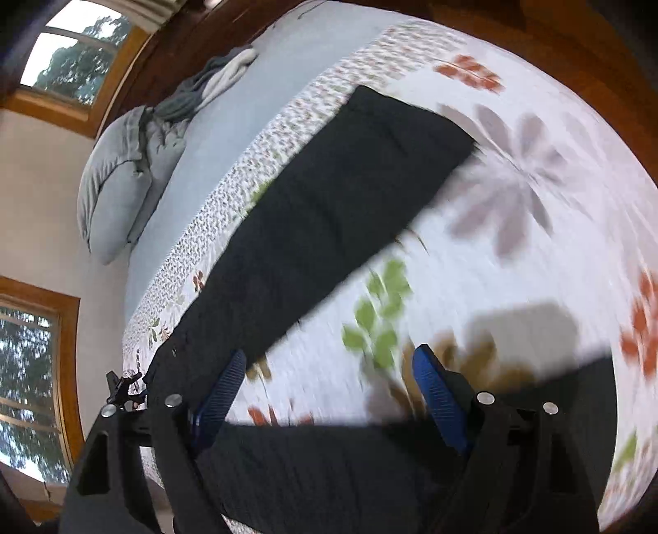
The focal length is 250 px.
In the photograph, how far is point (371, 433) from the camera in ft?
0.575

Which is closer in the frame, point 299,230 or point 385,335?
point 385,335

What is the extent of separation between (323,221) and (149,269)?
850 millimetres

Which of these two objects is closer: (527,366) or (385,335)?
(527,366)

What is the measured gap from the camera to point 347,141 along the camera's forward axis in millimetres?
257

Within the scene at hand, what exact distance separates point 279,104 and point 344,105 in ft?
0.724

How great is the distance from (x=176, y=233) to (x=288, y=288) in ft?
1.892

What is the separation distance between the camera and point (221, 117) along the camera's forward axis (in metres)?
0.666

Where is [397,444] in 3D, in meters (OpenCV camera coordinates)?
(0.052, 0.127, 0.159)

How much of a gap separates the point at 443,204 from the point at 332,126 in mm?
193

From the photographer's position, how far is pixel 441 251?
17.4cm

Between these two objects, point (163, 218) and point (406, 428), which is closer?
point (406, 428)

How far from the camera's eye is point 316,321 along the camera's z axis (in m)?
0.238

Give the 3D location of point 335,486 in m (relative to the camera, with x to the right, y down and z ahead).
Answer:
(0.006, 0.199, 0.180)

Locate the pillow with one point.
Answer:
(119, 185)

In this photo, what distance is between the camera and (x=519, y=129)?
0.467 ft

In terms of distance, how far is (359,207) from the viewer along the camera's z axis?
22.9cm

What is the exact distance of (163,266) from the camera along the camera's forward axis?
67.5 centimetres
